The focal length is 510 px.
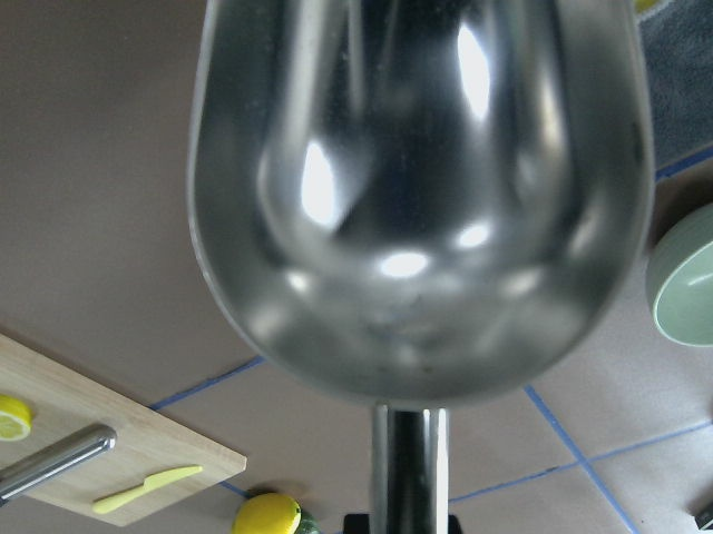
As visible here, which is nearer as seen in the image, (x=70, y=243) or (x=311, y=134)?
(x=311, y=134)

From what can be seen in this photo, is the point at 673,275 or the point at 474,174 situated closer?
the point at 474,174

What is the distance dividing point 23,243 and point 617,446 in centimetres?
66.8

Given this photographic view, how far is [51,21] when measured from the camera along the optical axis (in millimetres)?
282

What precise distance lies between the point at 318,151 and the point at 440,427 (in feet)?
0.211

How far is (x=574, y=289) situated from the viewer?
0.126 metres

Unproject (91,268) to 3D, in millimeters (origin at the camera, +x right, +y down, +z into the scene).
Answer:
(-209, 3, 404)

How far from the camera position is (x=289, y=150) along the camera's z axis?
0.110 meters

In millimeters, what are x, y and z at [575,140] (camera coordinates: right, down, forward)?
(49, -28, 117)

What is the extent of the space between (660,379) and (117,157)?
0.551 meters

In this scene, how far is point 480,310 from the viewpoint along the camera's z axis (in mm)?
108

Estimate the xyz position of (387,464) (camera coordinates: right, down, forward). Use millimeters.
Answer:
(6, 42, 108)

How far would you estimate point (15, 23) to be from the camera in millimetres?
281

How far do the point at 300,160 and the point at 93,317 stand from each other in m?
0.400

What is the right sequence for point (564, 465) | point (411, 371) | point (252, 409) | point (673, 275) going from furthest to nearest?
point (564, 465), point (252, 409), point (673, 275), point (411, 371)

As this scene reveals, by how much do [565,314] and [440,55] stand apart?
0.067 meters

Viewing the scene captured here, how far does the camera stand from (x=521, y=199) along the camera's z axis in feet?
0.364

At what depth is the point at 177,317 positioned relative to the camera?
1.461 ft

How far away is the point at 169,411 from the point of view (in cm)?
53.8

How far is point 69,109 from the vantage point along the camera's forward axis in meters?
0.316

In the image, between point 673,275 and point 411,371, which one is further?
point 673,275

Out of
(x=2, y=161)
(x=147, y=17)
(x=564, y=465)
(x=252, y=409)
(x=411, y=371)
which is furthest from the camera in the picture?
(x=564, y=465)

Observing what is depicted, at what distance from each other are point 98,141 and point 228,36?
25.6 cm
